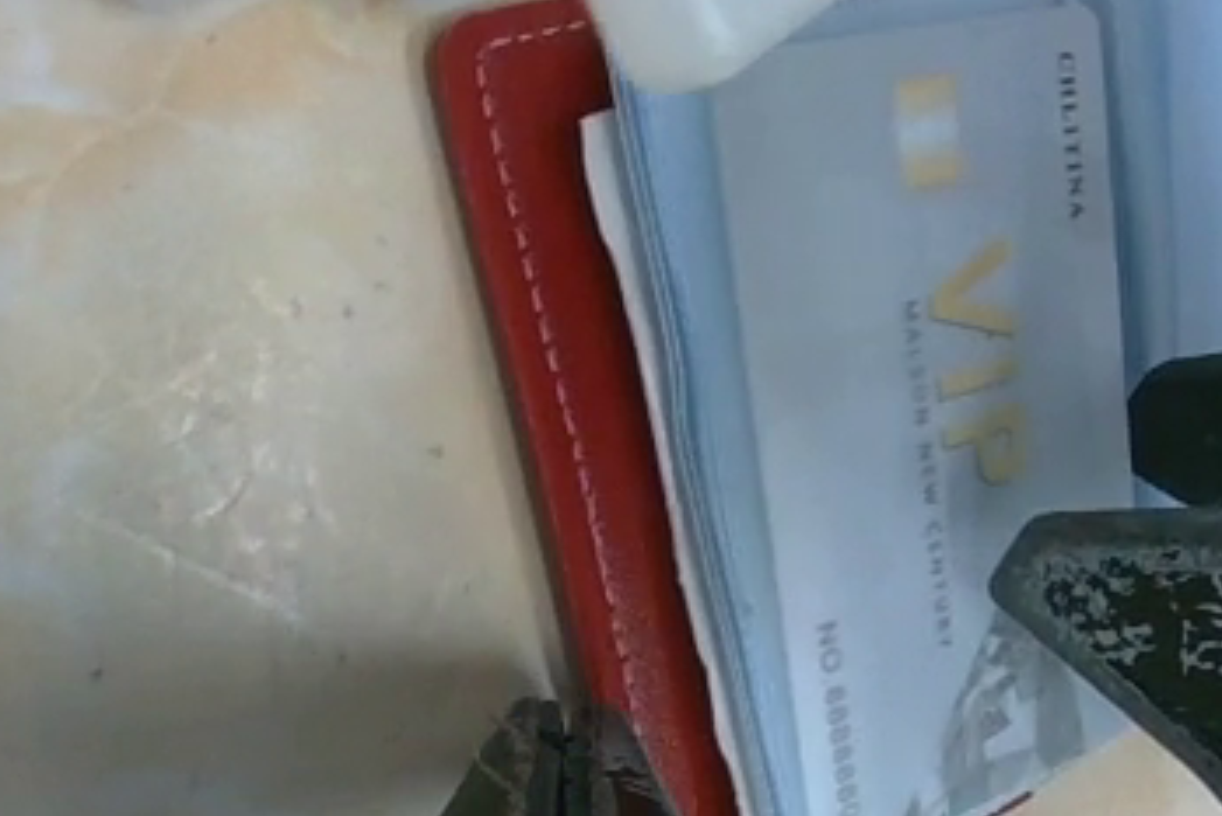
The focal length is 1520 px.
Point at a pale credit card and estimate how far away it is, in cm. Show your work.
Pixel: (912, 138)
Endpoints: (900, 29), (999, 807)
Apparent size = √((999 - 900)² + (807 - 29)²) = 784 px
Physical size ≈ 8.8 cm
Depth = focal length · physical size / apparent size = 1520 · 8.8 / 784 = 17.1 cm
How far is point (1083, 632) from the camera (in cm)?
15.2
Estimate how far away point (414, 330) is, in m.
0.14
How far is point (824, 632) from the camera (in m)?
0.16
